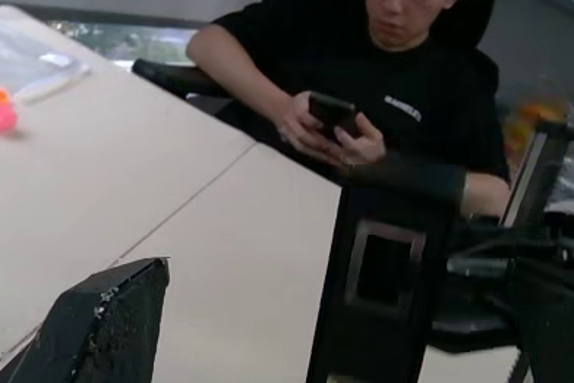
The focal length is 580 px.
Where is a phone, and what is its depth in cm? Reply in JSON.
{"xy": [336, 113], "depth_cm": 85.8}
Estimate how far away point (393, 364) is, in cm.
11.8
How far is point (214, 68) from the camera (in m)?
1.025
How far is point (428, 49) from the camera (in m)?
1.086
